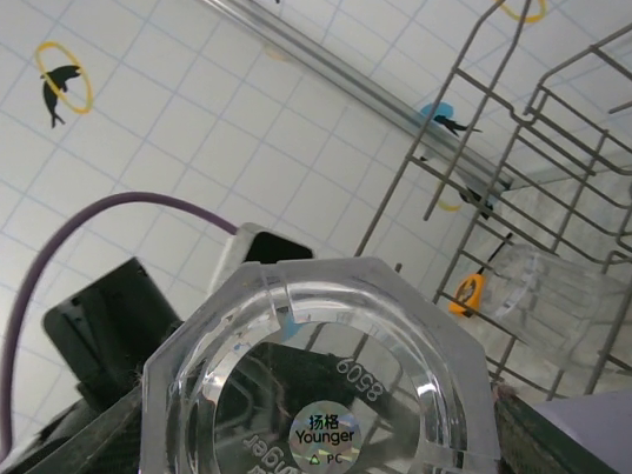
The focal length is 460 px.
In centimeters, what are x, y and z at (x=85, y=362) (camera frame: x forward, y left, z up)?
(27.9, 14.2, -7.8)

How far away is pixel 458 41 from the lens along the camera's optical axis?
0.545m

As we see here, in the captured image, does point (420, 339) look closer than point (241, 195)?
Yes

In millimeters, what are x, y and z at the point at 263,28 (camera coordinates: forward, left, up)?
(706, 82, 320)

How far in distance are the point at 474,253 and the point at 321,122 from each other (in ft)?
1.045

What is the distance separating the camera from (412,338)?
9.0cm

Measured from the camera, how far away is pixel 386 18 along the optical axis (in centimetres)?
57.6

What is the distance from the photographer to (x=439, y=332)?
87 mm

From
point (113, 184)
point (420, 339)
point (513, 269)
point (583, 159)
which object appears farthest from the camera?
point (113, 184)

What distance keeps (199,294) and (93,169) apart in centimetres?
24.4

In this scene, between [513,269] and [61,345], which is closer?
[61,345]

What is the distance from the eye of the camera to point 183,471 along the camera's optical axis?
0.080 m

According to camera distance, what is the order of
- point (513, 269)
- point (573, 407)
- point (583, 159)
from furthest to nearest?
point (583, 159) > point (513, 269) > point (573, 407)

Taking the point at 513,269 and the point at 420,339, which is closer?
the point at 420,339

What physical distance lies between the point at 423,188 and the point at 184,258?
406 millimetres

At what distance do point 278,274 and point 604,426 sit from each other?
0.599ft

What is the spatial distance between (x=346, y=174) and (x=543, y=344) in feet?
1.527

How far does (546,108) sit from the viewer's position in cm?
56.8

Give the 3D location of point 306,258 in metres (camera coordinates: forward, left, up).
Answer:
(0.265, 0.006, -0.012)

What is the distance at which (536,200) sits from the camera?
642mm

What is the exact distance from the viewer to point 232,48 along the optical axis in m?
0.722

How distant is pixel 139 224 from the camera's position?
2.271 ft

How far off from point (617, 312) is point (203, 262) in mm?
547
